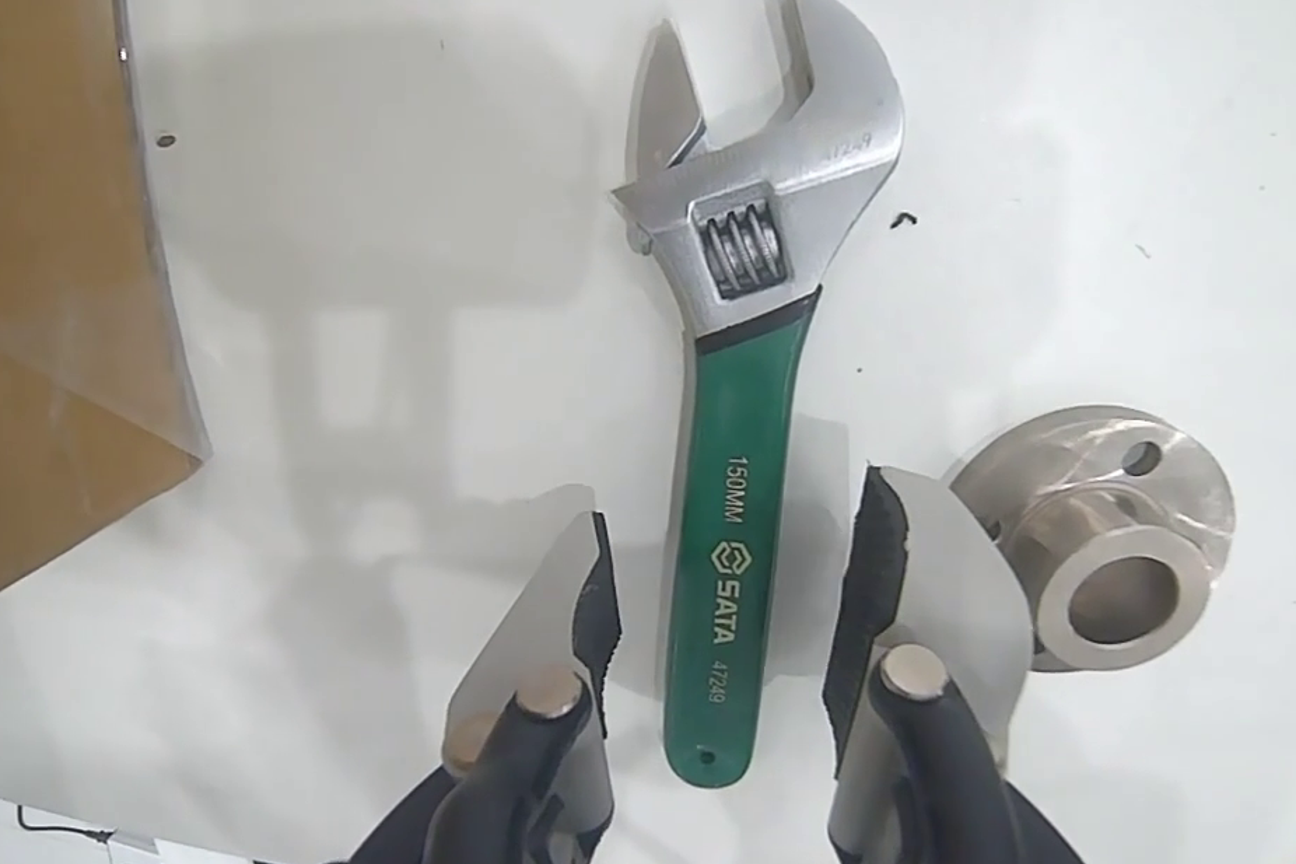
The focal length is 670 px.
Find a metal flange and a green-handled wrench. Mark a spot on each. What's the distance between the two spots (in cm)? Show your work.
Metal flange: at (1109, 542), depth ≈ 10.9 cm
Green-handled wrench: at (743, 276), depth ≈ 10.8 cm
Offset in the image plane ≈ 7.5 cm
Depth offset = 10.9 - 10.8 = 0.1 cm
Total distance = √(offset in the image plane² + depth offset²) = √(7.5² + 0.1²) = 7.5 cm
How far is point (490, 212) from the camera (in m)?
0.112
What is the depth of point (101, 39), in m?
0.096
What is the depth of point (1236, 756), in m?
0.159
